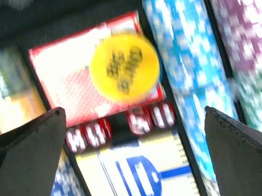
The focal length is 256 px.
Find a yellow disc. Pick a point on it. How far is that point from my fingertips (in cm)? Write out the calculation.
Where the fingertips would meet: at (134, 115), depth ≈ 14.8 cm
Yellow disc: at (124, 67), depth ≈ 18.0 cm
Ahead = object depth - fingertip depth = 18.0 - 14.8 = 3.2 cm
Right of the fingertips ≈ -0.7 cm
Down from the fingertips ≈ -2.8 cm
Distance = √(ahead² + right² + down²) = √(3.2² + (-0.7)² + (-2.8)²) = 4.3 cm
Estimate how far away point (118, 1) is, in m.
0.166
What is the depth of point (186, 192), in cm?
20.9
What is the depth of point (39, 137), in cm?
10.7
